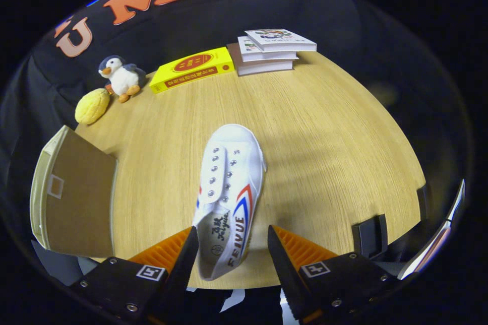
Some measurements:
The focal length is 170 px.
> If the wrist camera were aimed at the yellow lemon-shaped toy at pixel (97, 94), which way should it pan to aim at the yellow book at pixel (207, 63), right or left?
right
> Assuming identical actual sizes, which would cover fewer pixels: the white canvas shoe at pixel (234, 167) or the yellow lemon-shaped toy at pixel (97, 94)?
the yellow lemon-shaped toy
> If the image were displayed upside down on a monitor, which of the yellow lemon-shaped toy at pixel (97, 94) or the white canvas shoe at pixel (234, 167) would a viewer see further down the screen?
the yellow lemon-shaped toy
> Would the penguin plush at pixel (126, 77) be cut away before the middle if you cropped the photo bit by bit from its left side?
yes
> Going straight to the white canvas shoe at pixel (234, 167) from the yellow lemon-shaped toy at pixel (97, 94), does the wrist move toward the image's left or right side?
right
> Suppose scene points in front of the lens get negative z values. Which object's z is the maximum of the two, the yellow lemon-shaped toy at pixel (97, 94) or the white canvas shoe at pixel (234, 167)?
the white canvas shoe
